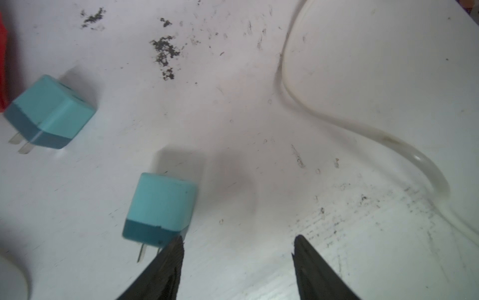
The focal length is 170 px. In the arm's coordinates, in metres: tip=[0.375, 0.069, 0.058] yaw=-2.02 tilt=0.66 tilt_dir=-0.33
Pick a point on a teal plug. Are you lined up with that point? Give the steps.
Teal plug: pixel (160, 207)
Spot straight below the gripper: (242, 223)
Error right in the picture: about -0.057 m
Error up in the picture: about 0.016 m
Picture right, in the arm's axes = (cos(yaw), sin(yaw)) = (cos(-2.02), sin(-2.02)) = (-0.434, -0.901)
Picture up, in the arm's axes = (-sin(yaw), cos(yaw)) = (0.901, -0.434)
Move = error right * picture right + error up * picture up = -0.057 * (-0.434, -0.901) + 0.016 * (0.901, -0.434) = (0.039, 0.044) m
Goal = tip + move = (0.375, 0.069) + (0.039, 0.044) = (0.414, 0.113) m
Length of the move = sqrt(0.039^2 + 0.044^2) = 0.059 m
Lined up (within 0.02 m)? 0.059 >= 0.02, so no
